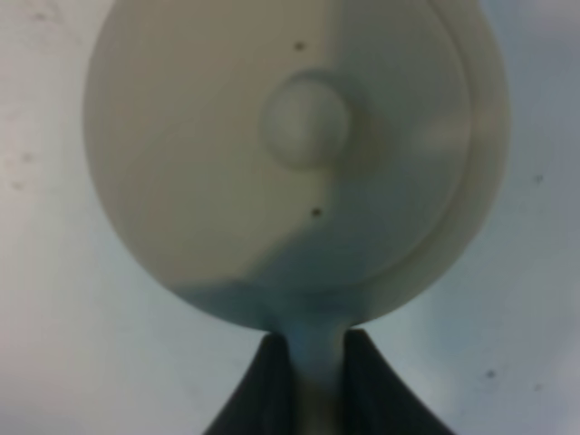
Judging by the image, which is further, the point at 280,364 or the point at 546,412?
the point at 546,412

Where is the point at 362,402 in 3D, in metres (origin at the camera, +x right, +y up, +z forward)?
(0.012, -0.030, 0.091)

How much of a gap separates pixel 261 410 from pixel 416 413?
2.4cm

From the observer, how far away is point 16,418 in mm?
226

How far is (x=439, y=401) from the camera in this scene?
0.802 ft

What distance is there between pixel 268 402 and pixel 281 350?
18 millimetres

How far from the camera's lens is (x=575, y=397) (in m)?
0.255

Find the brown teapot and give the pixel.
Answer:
[298, 154]

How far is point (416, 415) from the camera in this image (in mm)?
84

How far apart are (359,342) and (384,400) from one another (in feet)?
0.074

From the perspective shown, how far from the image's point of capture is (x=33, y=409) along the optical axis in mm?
225

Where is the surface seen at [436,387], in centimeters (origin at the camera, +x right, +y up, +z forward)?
(6.5, -7.3, 24.3)

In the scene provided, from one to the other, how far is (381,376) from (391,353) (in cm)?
14.5

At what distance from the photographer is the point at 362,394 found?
0.302 ft

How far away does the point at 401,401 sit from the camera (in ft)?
0.290

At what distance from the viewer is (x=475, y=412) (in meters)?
0.248
